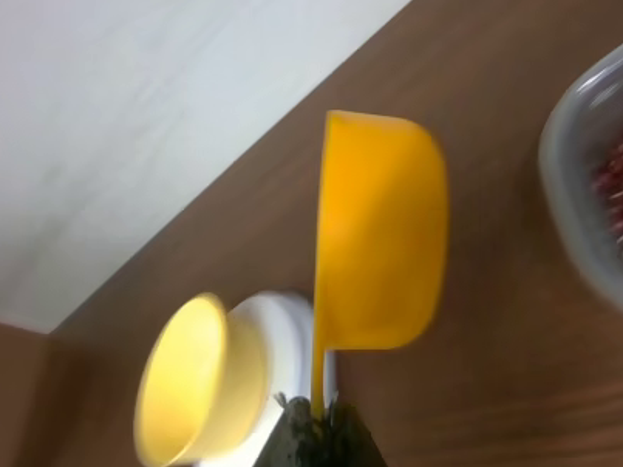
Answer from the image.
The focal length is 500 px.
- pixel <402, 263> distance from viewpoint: 10.1 centimeters
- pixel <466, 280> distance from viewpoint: 30.5 centimeters
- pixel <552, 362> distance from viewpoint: 24.3 centimeters
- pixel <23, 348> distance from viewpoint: 104.5 centimeters
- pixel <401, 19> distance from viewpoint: 48.5 centimeters
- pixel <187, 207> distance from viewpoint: 73.9 centimeters
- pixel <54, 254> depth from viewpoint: 84.5 centimeters
